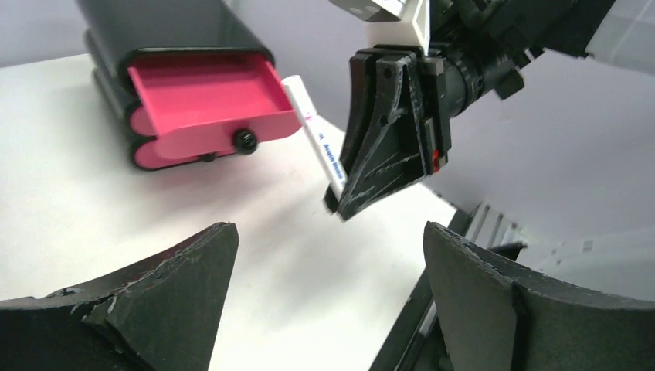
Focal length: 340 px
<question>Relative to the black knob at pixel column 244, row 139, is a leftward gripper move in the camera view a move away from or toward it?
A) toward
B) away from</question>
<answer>A) toward</answer>
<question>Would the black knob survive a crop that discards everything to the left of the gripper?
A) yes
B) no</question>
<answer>B) no</answer>
